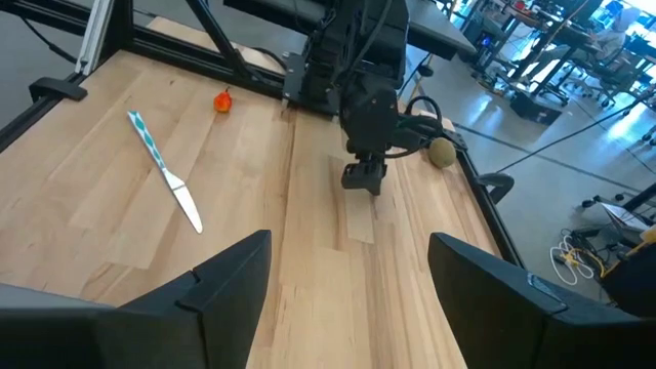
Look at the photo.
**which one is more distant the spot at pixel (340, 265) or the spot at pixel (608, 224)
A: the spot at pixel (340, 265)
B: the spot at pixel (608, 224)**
B

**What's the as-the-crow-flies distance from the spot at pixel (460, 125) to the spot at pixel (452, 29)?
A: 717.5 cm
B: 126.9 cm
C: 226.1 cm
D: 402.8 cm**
C

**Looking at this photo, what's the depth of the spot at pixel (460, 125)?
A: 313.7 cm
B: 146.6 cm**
A

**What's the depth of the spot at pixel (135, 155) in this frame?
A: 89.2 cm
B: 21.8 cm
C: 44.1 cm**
C

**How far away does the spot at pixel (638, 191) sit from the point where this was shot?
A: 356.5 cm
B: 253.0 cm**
A

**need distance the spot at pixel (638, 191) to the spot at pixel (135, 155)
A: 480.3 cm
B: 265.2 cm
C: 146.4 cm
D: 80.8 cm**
A

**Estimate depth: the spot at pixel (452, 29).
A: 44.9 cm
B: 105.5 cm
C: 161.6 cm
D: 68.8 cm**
B

